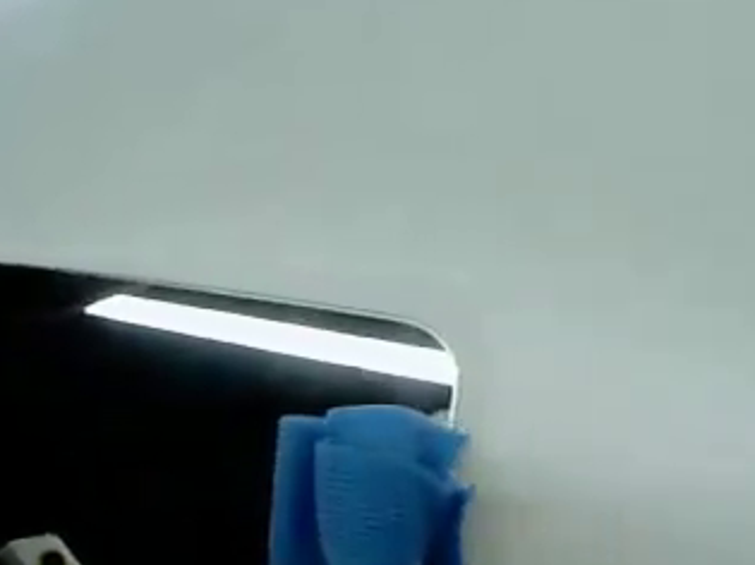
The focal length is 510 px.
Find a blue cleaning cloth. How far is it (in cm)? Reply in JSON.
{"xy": [367, 503], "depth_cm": 10.2}
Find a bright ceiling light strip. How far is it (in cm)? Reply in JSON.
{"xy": [406, 360], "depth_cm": 13.6}
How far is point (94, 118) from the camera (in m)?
0.192
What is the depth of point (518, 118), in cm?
14.8
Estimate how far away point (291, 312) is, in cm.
14.7
